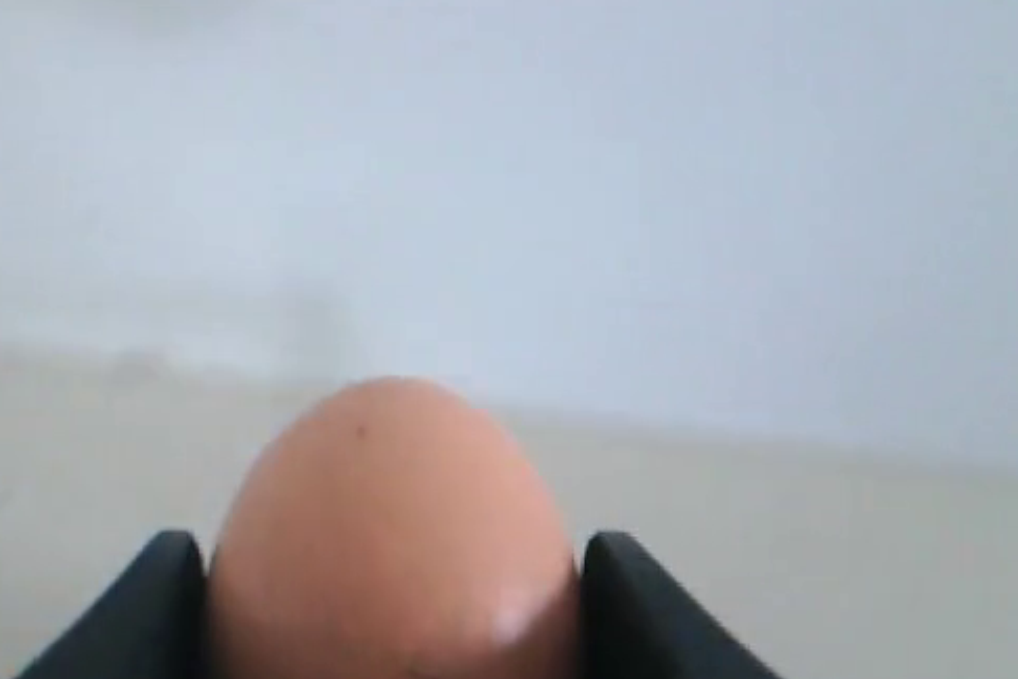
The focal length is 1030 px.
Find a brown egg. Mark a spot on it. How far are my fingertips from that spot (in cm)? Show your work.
Where the fingertips would meet: pixel (397, 606), depth ≈ 12.0 cm
Brown egg: pixel (396, 648), depth ≈ 9.6 cm
Forward = object depth - fingertip depth = 9.6 - 12.0 = -2.4 cm
Right of the fingertips ≈ 0.0 cm
Down from the fingertips ≈ -0.3 cm
Total distance = √(forward² + right² + down²) = √((-2.4)² + 0.0² + (-0.3)²) = 2.4 cm
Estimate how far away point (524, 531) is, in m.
0.106
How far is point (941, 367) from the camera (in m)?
0.362
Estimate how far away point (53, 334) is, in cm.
41.5
